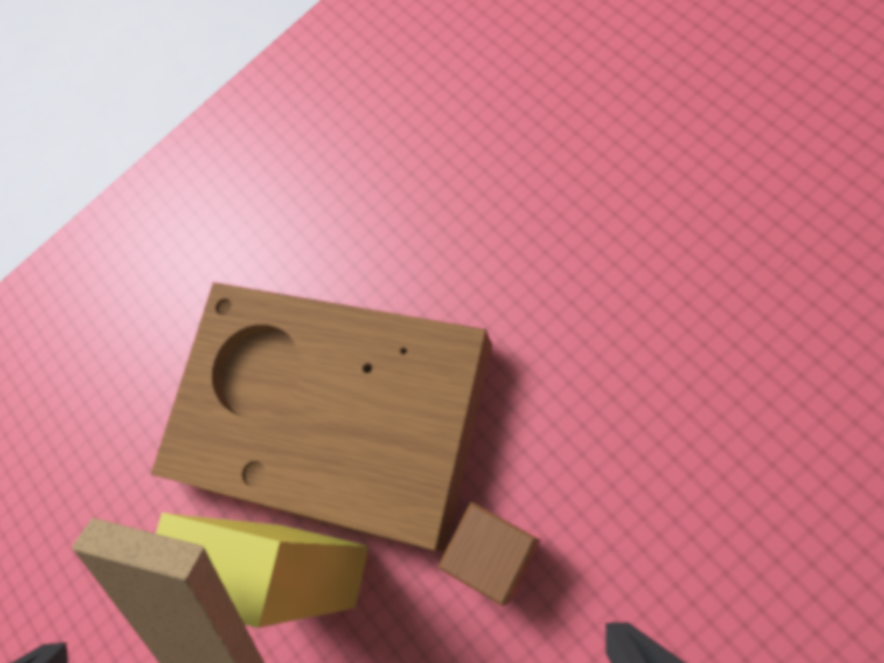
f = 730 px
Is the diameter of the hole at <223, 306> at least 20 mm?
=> Nope.
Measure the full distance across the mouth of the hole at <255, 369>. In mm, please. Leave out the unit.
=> 50
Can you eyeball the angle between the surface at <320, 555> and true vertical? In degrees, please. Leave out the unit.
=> 0
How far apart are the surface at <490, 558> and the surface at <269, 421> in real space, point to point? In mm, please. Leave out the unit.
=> 130
